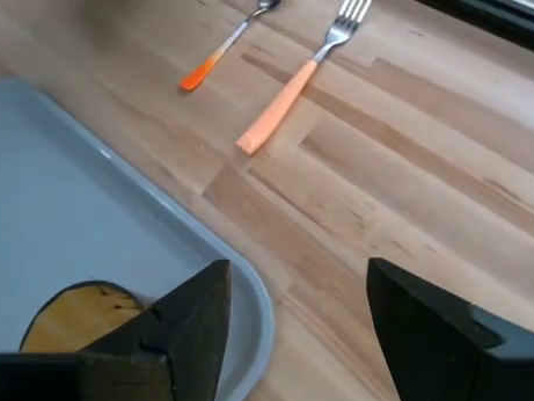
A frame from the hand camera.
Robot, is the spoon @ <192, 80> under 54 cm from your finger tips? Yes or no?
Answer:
yes
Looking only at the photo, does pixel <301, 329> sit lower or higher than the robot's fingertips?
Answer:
lower
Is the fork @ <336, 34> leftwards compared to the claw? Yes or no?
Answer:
no
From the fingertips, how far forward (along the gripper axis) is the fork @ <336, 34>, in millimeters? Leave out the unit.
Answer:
311
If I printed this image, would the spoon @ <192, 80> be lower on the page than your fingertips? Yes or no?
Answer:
no
